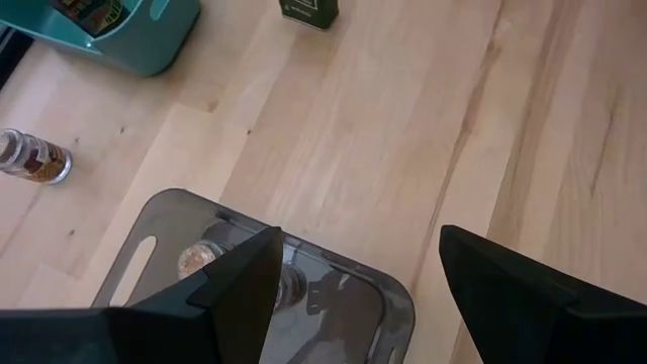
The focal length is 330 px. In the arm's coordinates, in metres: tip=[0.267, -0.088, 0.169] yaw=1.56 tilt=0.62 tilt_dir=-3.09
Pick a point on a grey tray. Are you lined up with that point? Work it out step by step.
Grey tray: pixel (349, 324)
Going straight down, the gripper lands at: (348, 262)
Offset right in the image ≈ 0.000 m
Offset up in the image ≈ -0.050 m
Image right, in the arm's axes = (cos(yaw), sin(yaw)) = (cos(1.56), sin(1.56)) = (0.011, 1.000)
Image up, in the arm's axes = (-sin(yaw), cos(yaw)) = (-1.000, 0.011)
Move = offset right × image right + offset up × image up = 0.000 × (0.011, 1.000) + (-0.050) × (-1.000, 0.011) = (0.050, -0.001) m
New position = tip + move = (0.267, -0.088) + (0.050, -0.001) = (0.317, -0.089) m
Distance to move = √(0.050² + (-0.001)²) = 0.050 m
Lined up (within 0.02 m)? 0.050 ≥ 0.02, so no
